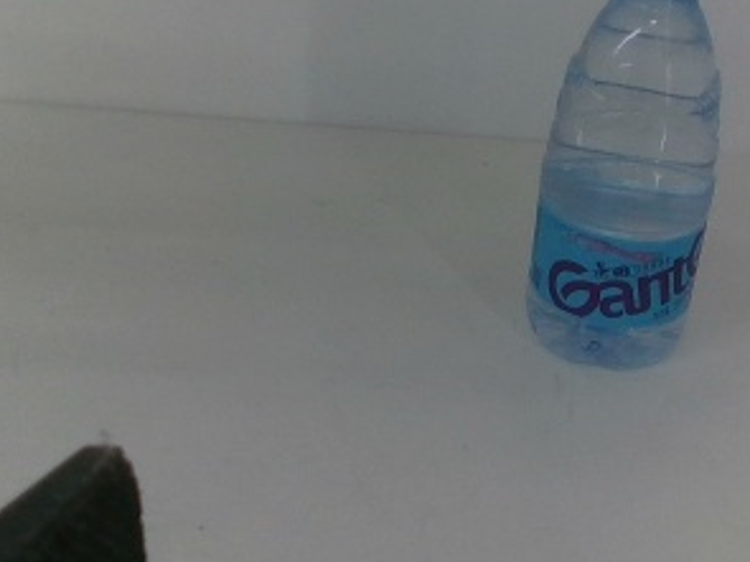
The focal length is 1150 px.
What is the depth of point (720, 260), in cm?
53.4
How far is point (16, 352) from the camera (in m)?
0.42
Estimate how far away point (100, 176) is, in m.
0.56
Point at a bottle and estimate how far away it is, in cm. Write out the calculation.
Pixel: (629, 161)
Endpoints: (551, 129), (716, 162)
Span in the image = √((716 - 551)² + (162 - 129)²) = 168 px
Real span ≈ 6.1 cm
Distance from the camera = focal length × real span / span in the image = 1150 × 6.1 / 168 = 41.8 cm
